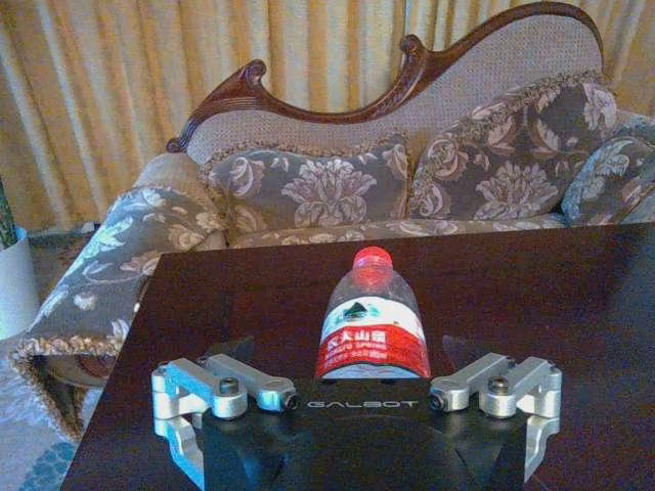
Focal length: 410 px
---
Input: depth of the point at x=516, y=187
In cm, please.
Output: 138.7
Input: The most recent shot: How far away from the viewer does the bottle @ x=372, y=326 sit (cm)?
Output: 22.7
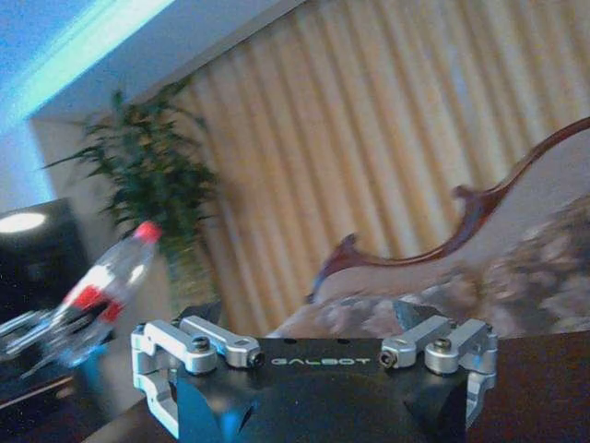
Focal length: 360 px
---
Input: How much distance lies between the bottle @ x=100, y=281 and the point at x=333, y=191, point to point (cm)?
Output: 200.2
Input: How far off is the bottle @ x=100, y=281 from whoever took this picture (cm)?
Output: 48.4
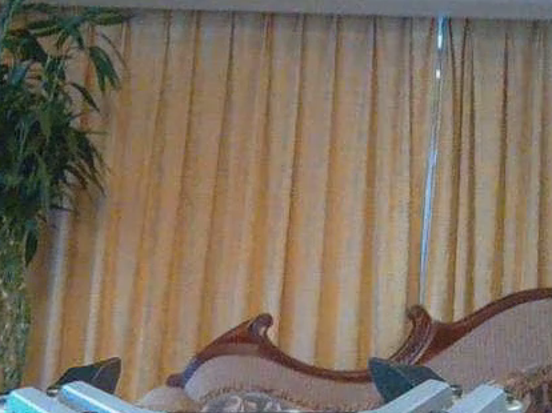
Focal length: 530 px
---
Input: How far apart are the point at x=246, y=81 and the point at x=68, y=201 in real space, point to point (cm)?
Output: 105.4
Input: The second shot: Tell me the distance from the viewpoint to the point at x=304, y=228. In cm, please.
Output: 252.8
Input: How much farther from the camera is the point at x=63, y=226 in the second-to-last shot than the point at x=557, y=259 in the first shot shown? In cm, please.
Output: 182.6
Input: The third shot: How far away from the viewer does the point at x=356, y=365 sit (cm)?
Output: 244.4
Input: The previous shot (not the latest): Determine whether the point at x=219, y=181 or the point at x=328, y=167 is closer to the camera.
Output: point at x=328, y=167
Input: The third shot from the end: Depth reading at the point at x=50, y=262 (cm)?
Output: 192.6
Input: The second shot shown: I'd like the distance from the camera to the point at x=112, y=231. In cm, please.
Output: 269.9
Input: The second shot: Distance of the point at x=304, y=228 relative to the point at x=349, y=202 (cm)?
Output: 37.8
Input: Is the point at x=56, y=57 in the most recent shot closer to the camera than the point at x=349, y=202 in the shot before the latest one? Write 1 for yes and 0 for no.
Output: 1
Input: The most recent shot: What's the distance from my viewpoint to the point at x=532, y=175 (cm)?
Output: 260.8
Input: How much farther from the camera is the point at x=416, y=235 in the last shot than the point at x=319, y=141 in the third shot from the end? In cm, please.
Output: 106.3
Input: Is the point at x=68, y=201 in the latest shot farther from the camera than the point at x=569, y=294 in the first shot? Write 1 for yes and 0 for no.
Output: 1
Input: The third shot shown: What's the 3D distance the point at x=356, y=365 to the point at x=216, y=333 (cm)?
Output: 66.9
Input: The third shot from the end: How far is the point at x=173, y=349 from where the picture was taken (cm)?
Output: 30.5
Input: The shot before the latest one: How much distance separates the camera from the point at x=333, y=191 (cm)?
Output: 239.0
